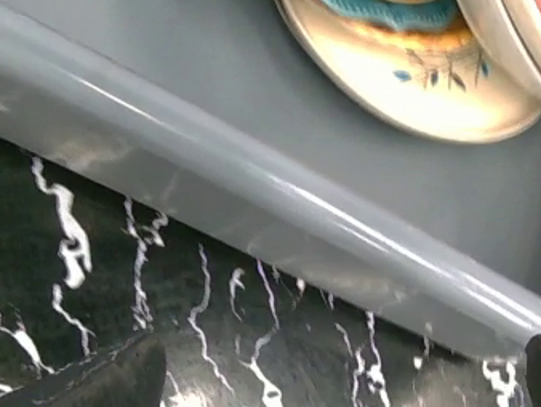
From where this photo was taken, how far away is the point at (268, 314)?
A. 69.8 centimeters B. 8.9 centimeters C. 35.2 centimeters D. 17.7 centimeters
C. 35.2 centimeters
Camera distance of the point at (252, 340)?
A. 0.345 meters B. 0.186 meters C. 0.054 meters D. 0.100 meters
A. 0.345 meters
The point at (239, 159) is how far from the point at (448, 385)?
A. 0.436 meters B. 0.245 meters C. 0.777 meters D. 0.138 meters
B. 0.245 meters
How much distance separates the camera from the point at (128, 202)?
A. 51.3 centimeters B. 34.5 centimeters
B. 34.5 centimeters
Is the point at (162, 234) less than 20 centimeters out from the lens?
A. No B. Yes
A. No
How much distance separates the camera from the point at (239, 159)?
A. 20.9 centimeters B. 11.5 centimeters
A. 20.9 centimeters
